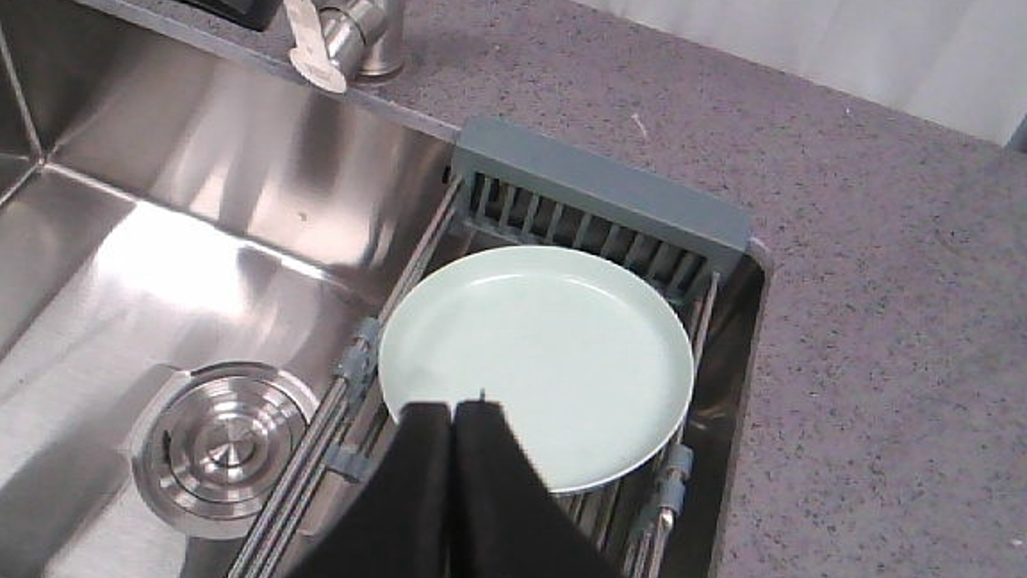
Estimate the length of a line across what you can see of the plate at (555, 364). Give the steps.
Real size ≈ 17.5 cm
Endpoints: (406, 295), (678, 422)
Apparent size = √((678 - 406)² + (422 - 295)²) = 300 px
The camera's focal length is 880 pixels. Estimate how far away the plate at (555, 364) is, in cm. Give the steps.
Distance = focal length · real size / apparent size = 880 · 17.5 / 300 = 51.3 cm
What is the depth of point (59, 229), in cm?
73.1
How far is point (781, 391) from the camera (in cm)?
48.1
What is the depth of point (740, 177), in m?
0.58
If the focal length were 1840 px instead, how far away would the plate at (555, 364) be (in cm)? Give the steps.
Distance = focal length · real size / apparent size = 1840 · 17.5 / 300 = 107.3 cm
